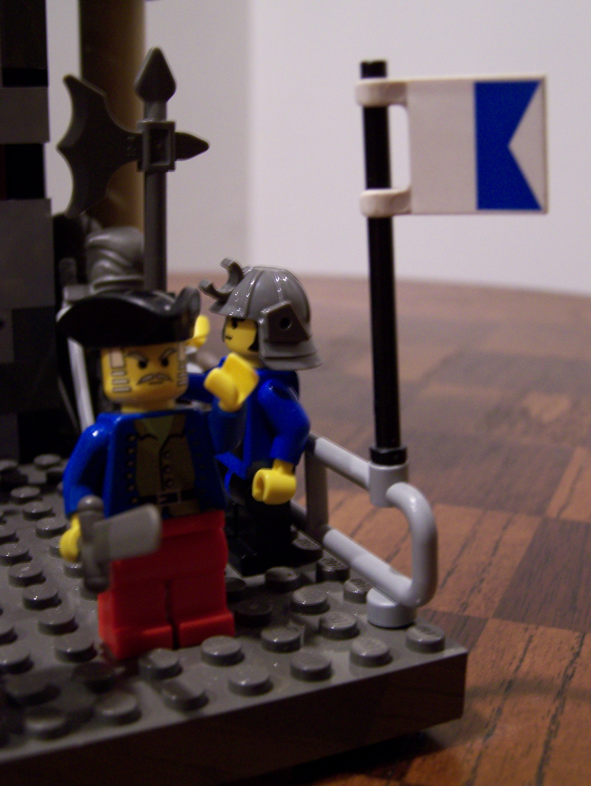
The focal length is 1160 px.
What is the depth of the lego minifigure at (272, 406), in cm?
16.5
